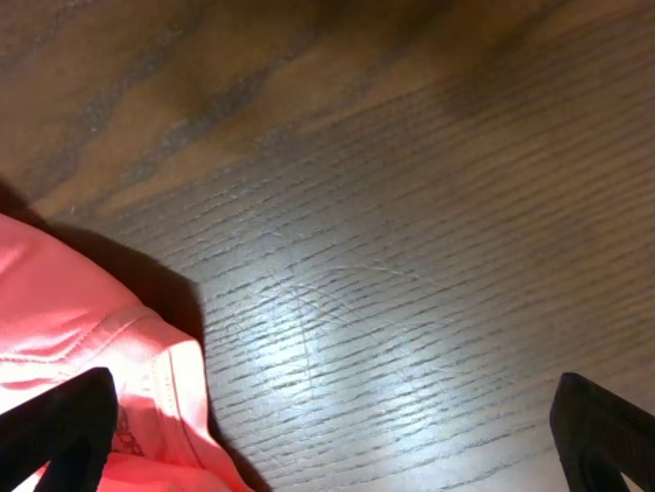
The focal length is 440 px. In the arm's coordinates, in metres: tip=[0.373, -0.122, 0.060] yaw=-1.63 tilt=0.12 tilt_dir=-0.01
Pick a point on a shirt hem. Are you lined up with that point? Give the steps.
Shirt hem: pixel (23, 321)
Going straight down, the gripper lands at: (335, 281)
Error right in the image ≈ -0.098 m
Error up in the image ≈ -0.003 m
Image right, in the arm's axes = (cos(yaw), sin(yaw)) = (cos(-1.63), sin(-1.63)) = (-0.059, -0.998)
Image up, in the arm's axes = (-sin(yaw), cos(yaw)) = (0.998, -0.059)
Move = error right × image right + error up × image up = -0.098 × (-0.059, -0.998) + (-0.003) × (0.998, -0.059) = (0.003, 0.098) m
New position = tip + move = (0.373, -0.122) + (0.003, 0.098) = (0.376, -0.024) m
Length of the move = √(0.003² + 0.098²) = 0.098 m
Lined up (within 0.02 m)? 0.098 ≥ 0.02, so no
